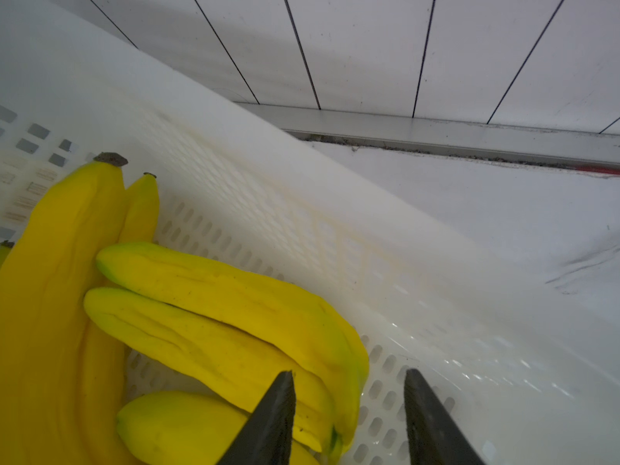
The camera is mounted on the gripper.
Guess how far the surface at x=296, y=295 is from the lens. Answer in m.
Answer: I'd estimate 0.147m.
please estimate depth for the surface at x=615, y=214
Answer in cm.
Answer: Roughly 13.6cm from the viewpoint.
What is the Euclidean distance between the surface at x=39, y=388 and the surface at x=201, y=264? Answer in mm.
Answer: I'd say 84mm.
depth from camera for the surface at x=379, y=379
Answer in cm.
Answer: 14.7cm or so.
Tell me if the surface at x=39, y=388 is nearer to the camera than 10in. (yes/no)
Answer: Yes
